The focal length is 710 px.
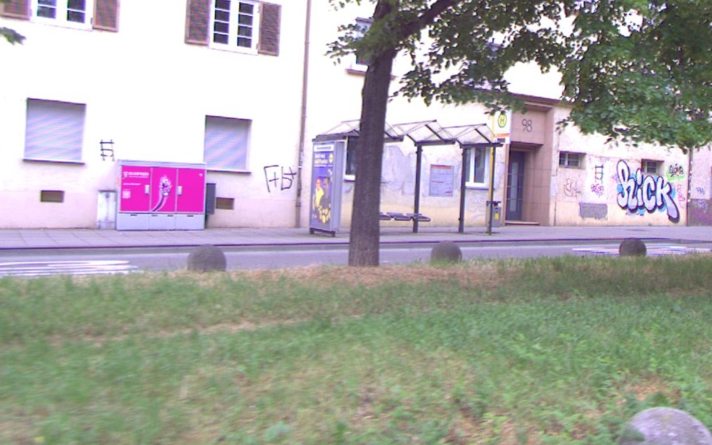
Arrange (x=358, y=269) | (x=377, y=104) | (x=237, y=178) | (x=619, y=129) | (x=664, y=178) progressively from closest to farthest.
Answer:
(x=619, y=129) < (x=358, y=269) < (x=377, y=104) < (x=237, y=178) < (x=664, y=178)

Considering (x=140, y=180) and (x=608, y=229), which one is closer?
(x=140, y=180)

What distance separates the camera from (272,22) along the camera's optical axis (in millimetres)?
18673

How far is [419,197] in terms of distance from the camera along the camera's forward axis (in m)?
21.2

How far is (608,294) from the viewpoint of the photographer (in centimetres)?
621

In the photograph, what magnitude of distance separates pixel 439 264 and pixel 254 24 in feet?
40.1

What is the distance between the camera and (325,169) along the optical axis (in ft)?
54.7

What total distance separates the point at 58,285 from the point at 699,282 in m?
6.24

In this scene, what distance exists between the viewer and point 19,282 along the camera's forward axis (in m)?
5.87

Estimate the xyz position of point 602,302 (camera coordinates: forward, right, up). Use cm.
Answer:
(604, 213, -66)

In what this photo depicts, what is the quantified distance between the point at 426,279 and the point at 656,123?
2.58 metres

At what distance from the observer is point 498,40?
295 inches

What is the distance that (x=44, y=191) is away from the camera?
1687cm

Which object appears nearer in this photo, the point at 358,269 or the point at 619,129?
the point at 619,129

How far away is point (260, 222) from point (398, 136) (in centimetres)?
455

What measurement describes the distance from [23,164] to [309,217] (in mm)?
6493

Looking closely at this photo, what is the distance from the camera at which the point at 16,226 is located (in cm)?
1466

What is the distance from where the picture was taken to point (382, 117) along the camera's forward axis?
30.0ft

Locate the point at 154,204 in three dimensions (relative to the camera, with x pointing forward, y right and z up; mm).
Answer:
(17233, -4765, 419)

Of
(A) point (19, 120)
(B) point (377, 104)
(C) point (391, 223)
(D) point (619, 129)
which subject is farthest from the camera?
(C) point (391, 223)

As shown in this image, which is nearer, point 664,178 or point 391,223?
point 391,223

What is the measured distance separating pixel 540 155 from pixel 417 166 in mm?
6362

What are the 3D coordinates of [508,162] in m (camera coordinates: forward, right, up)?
(23.80, 5.19, 1.98)
